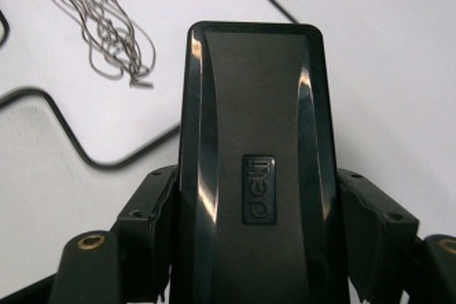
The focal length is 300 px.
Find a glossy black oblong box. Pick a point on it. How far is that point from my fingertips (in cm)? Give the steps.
Where the fingertips would meet: pixel (245, 182), depth ~ 11.2 cm
Glossy black oblong box: pixel (260, 278), depth ~ 7.3 cm
Forward = object depth - fingertip depth = 7.3 - 11.2 = -3.9 cm
Right of the fingertips ~ 0.0 cm
Down from the fingertips ~ 2.1 cm
Straight-line distance = sqrt(forward**2 + right**2 + down**2) = sqrt((-3.9)**2 + 0.0**2 + 2.1**2) = 4.4 cm
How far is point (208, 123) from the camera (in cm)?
8.3
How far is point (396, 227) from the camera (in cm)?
5.9
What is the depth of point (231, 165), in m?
0.079
